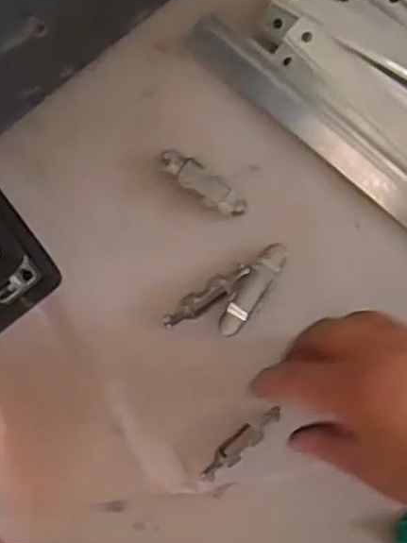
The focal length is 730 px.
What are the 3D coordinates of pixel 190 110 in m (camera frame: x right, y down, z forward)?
(-0.009, -0.095, 0.452)

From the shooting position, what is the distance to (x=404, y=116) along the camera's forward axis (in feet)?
1.428

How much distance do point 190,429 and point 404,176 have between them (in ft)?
0.626

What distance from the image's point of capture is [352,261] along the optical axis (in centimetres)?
43.5

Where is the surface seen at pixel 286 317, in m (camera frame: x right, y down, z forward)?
(0.049, 0.028, 0.437)

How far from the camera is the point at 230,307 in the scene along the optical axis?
43.6 centimetres

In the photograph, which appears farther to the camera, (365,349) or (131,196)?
(131,196)

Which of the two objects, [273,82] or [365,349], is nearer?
[365,349]

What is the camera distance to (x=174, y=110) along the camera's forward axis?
1.483ft

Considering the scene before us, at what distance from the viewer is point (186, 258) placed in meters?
0.442

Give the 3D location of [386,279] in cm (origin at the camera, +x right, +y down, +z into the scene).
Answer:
(10.5, 0.6, 43.4)

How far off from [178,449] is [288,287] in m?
0.115

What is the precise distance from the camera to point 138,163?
44.8 centimetres

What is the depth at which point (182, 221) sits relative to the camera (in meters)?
0.445

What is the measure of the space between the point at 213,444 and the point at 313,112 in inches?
7.93

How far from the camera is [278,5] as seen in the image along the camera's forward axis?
0.439 m

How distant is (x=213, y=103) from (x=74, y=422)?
21.1 centimetres

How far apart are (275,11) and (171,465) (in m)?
0.271

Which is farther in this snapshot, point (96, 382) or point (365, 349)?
point (96, 382)

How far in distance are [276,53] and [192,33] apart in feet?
0.170

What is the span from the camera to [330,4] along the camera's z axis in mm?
442
